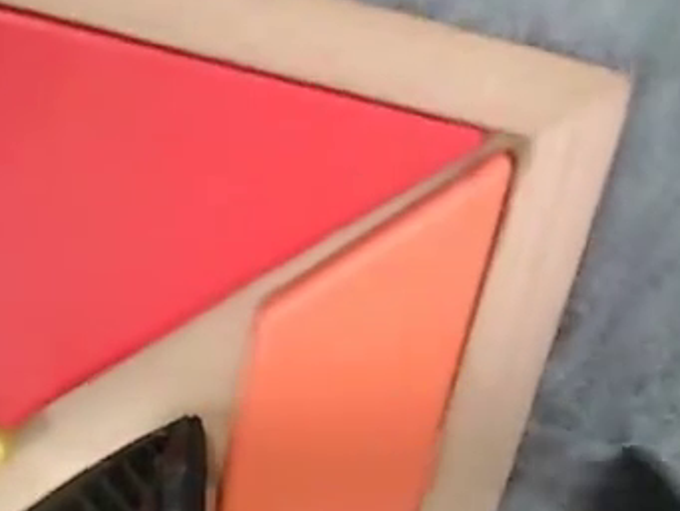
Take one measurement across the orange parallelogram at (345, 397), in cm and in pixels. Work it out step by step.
Actual span ≈ 2.6 cm
Edges: (242, 370), (442, 424)
Apparent span = √((442 - 242)² + (424 - 370)²) = 207 px
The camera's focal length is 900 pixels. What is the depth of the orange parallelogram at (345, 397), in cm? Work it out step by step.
Distance = focal length × actual span / apparent span = 900 × 2.6 / 207 = 11.3 cm
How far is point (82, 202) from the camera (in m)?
0.10
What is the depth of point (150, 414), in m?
0.12
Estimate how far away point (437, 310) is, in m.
0.11
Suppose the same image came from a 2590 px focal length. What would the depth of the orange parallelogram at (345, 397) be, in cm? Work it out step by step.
Distance = focal length × actual span / apparent span = 2590 × 2.6 / 207 = 32.5 cm
